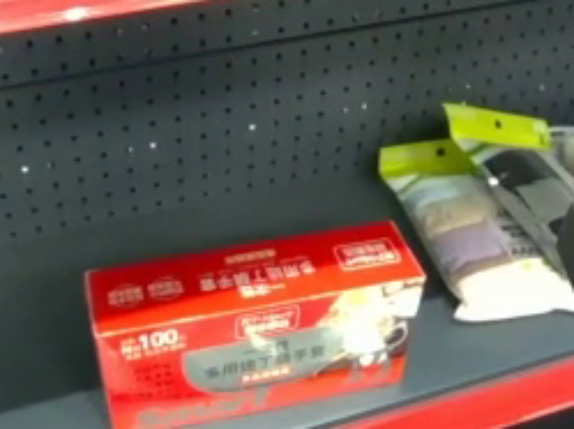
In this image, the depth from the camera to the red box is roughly 52.8 centimetres.
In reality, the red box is 13.1 centimetres wide.
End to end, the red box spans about 23.2 centimetres.
